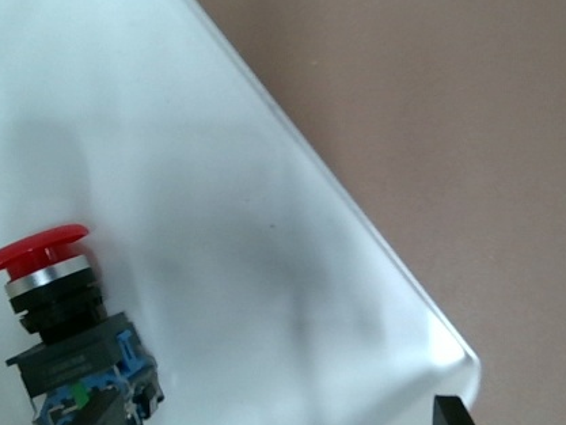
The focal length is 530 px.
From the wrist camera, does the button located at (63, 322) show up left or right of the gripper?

Left

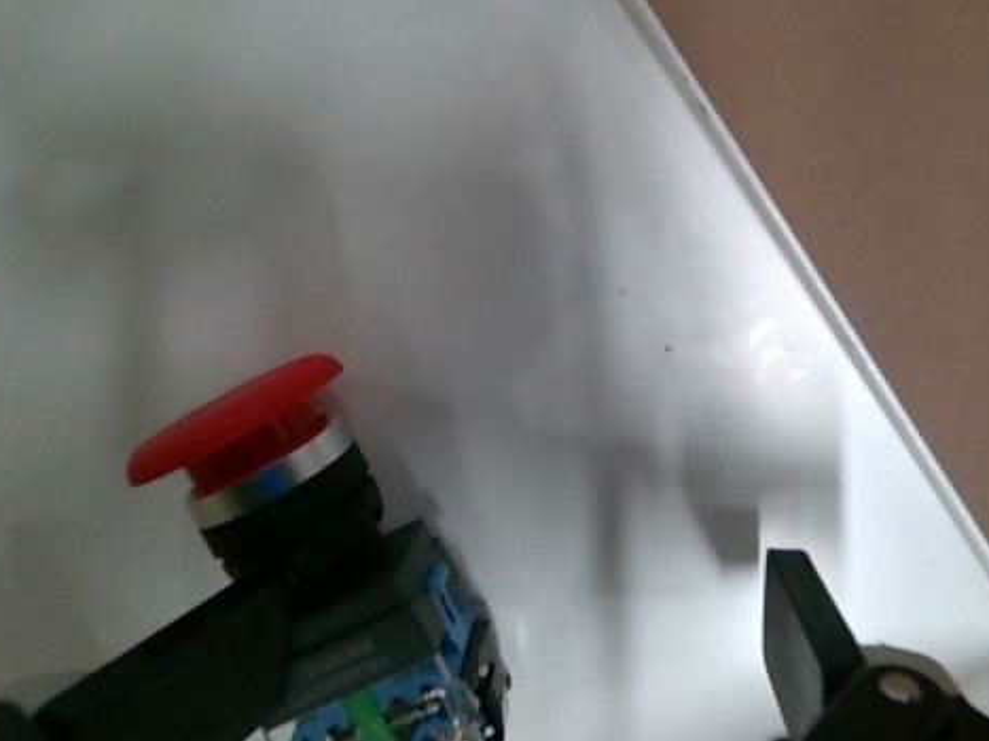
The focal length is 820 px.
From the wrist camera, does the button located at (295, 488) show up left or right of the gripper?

Left

